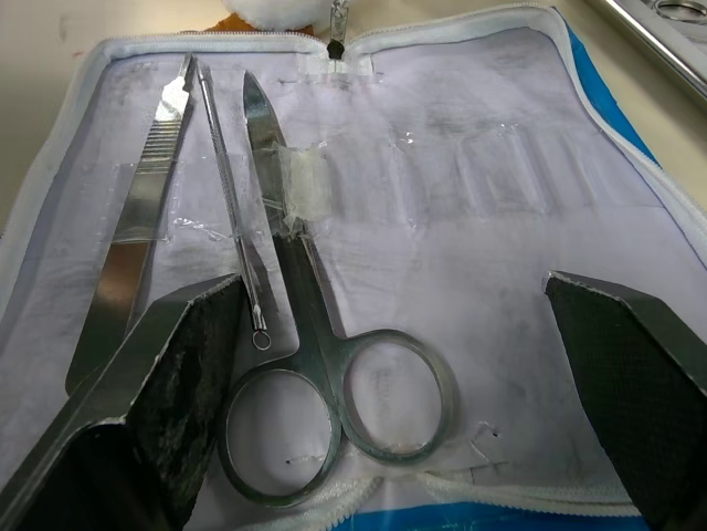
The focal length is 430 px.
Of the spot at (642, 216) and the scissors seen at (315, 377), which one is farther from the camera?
spot at (642, 216)
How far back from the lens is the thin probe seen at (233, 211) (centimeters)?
11.1
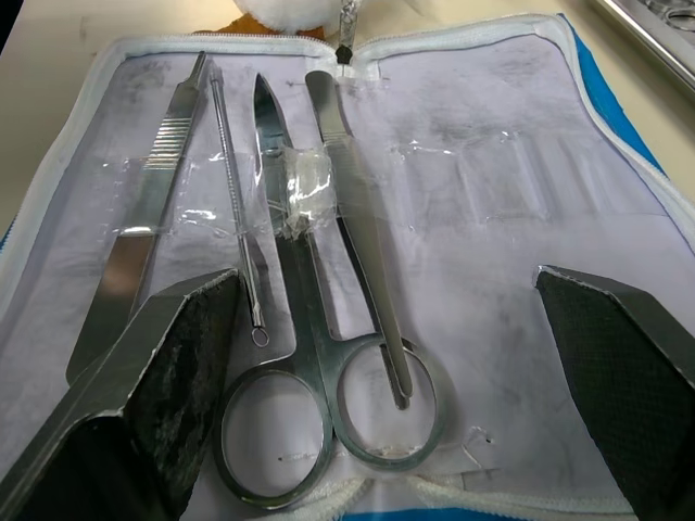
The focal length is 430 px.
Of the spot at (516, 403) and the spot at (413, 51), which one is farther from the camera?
spot at (413, 51)
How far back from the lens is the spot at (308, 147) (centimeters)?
12.4
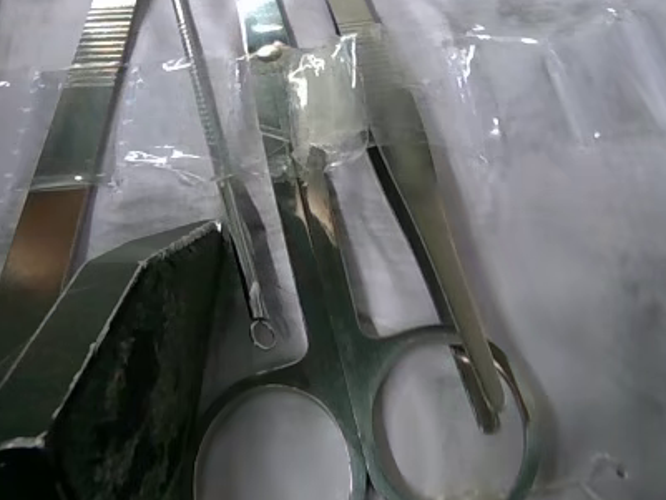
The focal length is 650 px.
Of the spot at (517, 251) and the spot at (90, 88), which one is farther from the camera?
spot at (90, 88)
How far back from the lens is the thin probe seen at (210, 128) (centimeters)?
11.3
